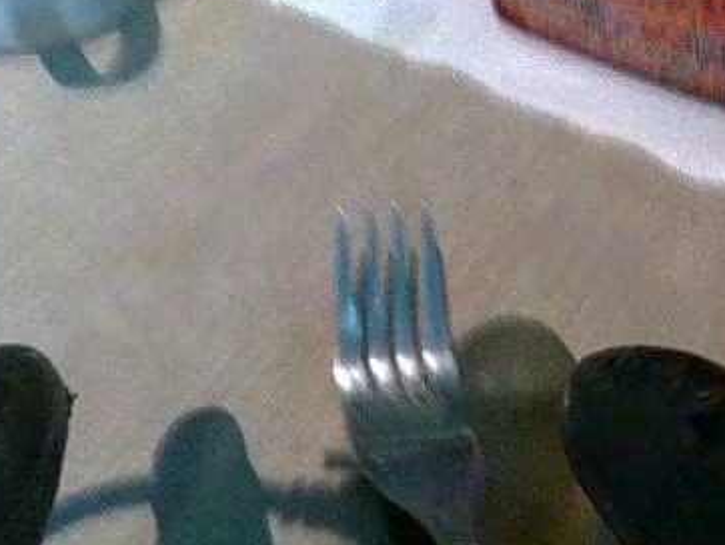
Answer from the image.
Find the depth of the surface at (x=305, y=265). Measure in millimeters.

I'd estimate 193 millimeters.

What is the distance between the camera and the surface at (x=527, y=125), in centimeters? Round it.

The surface at (x=527, y=125) sits about 24 centimeters away.

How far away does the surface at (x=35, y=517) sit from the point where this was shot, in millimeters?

Around 80 millimeters.

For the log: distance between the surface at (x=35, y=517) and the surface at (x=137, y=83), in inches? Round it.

Close to 7 inches.

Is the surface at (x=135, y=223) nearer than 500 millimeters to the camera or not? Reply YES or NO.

YES

